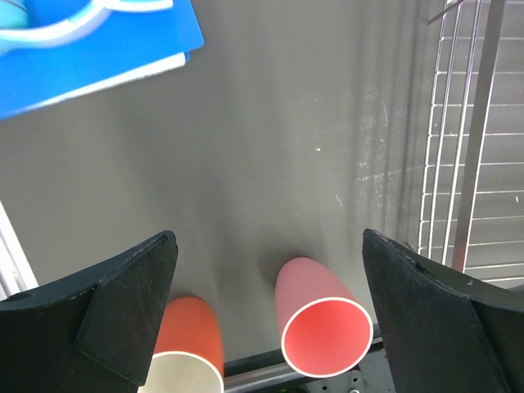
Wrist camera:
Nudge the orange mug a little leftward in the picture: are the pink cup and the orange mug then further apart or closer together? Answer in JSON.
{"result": "further apart"}
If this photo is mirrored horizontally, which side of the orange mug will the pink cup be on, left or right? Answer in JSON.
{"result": "left"}
